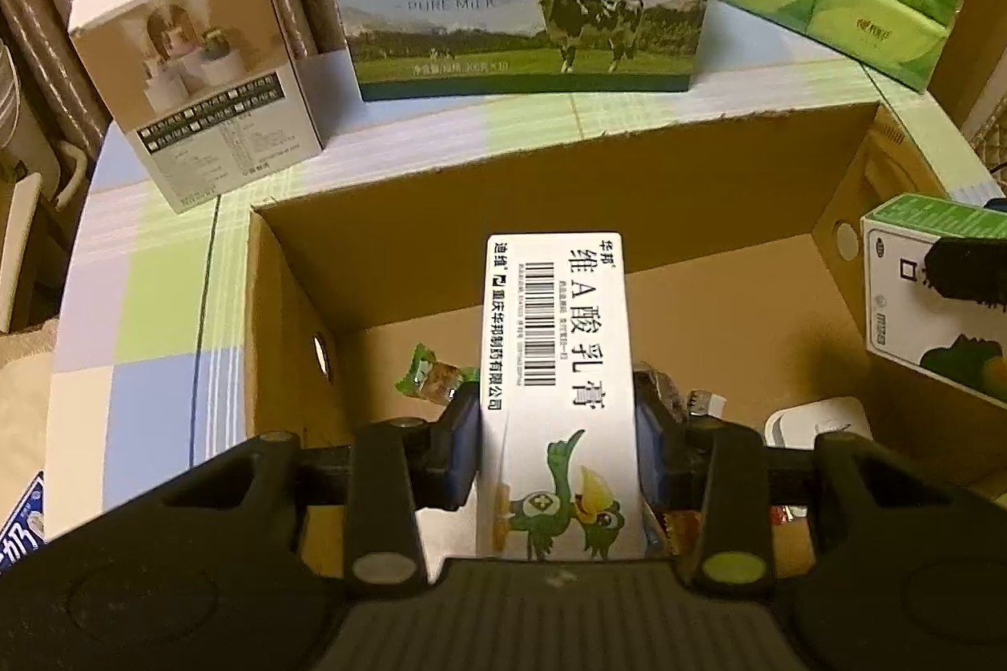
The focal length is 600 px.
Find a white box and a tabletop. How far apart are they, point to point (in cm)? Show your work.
White box: at (555, 377), depth ≈ 14.8 cm
Tabletop: at (153, 321), depth ≈ 35.5 cm
Offset across the image ≈ 29.1 cm
Depth offset = 35.5 - 14.8 = 20.7 cm
Straight-line distance = √(offset across the image² + depth offset²) = √(29.1² + 20.7²) = 35.7 cm
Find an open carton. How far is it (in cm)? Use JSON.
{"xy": [297, 305], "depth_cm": 27.6}
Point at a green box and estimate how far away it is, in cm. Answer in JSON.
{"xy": [970, 329], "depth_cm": 15.9}
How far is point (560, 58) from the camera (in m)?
0.45
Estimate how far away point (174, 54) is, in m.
0.31
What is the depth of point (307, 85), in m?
0.48
